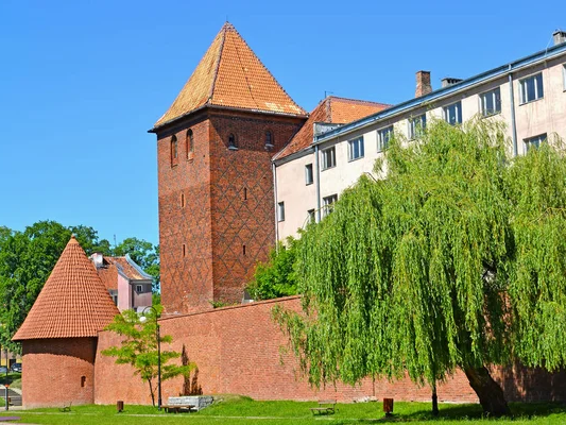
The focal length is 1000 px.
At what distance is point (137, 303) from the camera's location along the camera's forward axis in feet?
262

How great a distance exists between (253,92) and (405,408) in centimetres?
2677

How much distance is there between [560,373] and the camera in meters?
23.2

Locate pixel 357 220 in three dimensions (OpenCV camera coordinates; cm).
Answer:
(166, 18, 2230)

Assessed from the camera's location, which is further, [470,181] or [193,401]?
[193,401]

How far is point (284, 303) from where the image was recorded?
32844 mm

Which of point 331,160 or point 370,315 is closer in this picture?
point 370,315

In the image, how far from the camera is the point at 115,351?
4041cm

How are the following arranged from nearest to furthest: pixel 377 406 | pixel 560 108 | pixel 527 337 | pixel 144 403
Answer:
pixel 527 337 < pixel 377 406 < pixel 560 108 < pixel 144 403

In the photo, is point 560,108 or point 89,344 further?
point 89,344

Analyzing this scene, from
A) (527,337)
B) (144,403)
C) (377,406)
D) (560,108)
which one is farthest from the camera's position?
(144,403)

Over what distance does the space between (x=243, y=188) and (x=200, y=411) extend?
17029 mm

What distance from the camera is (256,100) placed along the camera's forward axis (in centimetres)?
5012

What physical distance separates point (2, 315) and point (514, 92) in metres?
53.7

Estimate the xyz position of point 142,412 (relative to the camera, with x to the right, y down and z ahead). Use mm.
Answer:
(-5223, 7458, 37137)

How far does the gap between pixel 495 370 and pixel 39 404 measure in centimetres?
2680

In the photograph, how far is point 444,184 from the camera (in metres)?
21.8

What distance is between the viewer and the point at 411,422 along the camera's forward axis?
22652mm

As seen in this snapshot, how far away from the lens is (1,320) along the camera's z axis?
254 ft

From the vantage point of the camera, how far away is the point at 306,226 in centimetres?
2408

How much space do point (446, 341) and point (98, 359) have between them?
93.0 feet

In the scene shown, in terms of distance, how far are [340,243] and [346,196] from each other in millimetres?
1245

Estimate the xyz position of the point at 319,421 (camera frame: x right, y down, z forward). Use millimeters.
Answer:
(919, 5313, 25394)
